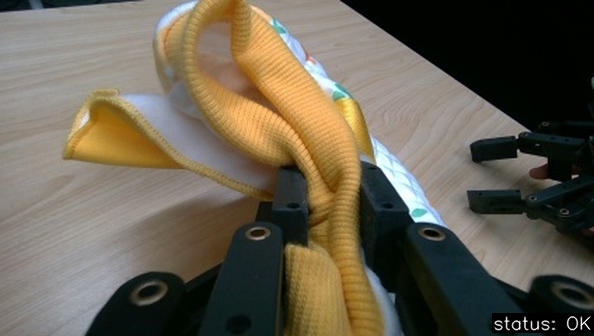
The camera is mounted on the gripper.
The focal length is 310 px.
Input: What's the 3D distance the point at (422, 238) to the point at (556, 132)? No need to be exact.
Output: 30 centimeters
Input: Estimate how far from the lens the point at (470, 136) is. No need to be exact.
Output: 35 centimeters
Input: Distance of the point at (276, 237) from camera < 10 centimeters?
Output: Yep
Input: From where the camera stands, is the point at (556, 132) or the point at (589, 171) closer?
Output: The point at (589, 171)
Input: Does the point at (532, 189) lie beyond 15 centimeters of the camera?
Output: Yep
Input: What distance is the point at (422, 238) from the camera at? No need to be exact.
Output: 7 centimeters
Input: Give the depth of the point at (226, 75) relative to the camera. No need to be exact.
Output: 10 centimeters
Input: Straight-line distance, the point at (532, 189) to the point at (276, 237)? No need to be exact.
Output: 35 centimeters
